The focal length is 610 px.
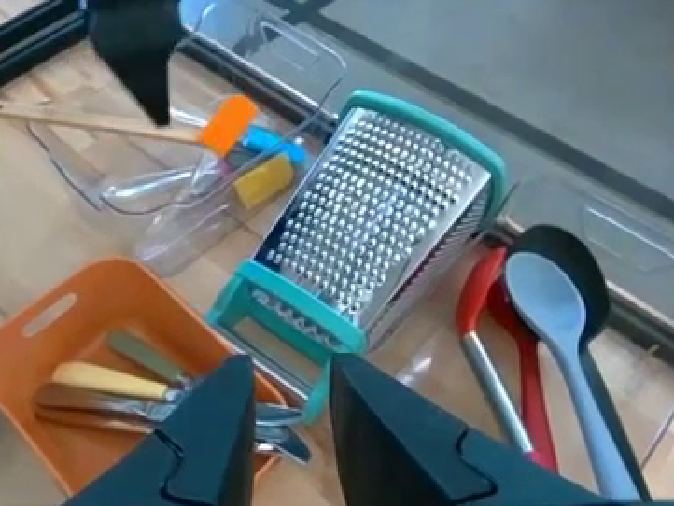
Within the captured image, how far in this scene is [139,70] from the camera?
40.4cm

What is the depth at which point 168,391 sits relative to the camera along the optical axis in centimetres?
41.8

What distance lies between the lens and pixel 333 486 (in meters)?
0.442

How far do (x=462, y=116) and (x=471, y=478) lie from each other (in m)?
1.997

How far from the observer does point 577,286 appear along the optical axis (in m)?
0.489

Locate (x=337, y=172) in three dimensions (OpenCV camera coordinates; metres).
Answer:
(-0.002, -0.063, 0.486)

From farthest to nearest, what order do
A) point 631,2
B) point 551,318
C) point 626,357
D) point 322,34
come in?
point 631,2 → point 322,34 → point 626,357 → point 551,318

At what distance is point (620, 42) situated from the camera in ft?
7.403

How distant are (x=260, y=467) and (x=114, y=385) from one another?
0.131m

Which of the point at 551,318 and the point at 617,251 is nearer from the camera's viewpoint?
the point at 551,318

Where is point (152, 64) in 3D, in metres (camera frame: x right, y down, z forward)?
(-0.126, -0.128, 0.402)

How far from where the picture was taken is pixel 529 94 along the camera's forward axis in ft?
6.766

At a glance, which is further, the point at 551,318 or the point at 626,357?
the point at 626,357

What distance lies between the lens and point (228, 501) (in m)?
0.063

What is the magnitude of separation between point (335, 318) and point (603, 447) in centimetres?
18.0

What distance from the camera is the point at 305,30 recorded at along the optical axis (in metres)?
2.160

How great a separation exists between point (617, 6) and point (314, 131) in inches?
84.38

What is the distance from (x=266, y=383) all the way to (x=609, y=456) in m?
0.209

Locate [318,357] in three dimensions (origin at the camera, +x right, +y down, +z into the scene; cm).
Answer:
(-1.6, 8.2, 47.9)

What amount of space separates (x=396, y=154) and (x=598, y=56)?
1980mm

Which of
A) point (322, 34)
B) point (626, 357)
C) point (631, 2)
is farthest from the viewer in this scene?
point (631, 2)

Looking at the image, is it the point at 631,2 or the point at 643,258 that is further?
the point at 631,2

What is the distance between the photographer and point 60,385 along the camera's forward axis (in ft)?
1.444
